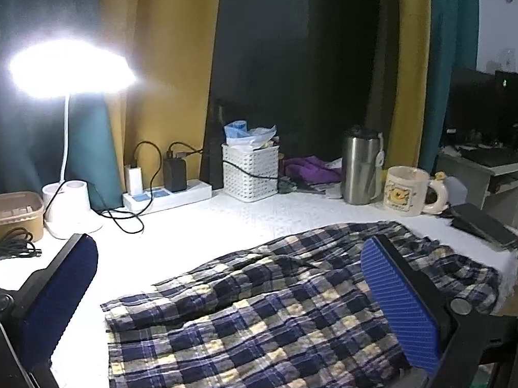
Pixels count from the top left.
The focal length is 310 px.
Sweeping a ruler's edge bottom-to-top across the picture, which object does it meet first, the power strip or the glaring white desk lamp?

the power strip

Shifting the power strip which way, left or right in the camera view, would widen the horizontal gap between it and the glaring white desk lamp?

right

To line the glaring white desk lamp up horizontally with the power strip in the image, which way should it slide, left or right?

right

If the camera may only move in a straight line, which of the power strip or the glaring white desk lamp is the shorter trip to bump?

the glaring white desk lamp

